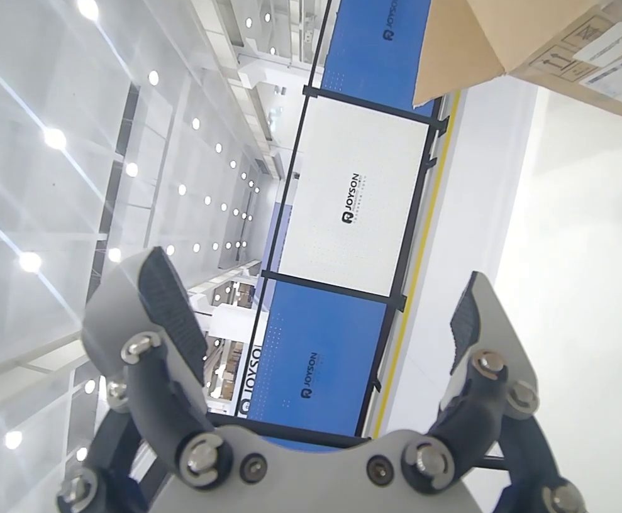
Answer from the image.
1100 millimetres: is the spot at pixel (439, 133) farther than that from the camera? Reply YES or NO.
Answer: YES
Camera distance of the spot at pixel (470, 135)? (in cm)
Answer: It's roughly 196.1 centimetres from the lens.
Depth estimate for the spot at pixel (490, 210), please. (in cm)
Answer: Somewhere near 154.6 centimetres.
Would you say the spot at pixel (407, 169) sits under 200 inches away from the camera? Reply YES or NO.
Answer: YES
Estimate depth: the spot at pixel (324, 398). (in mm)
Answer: 2518 millimetres.
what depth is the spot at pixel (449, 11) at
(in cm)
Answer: 33.9 centimetres.
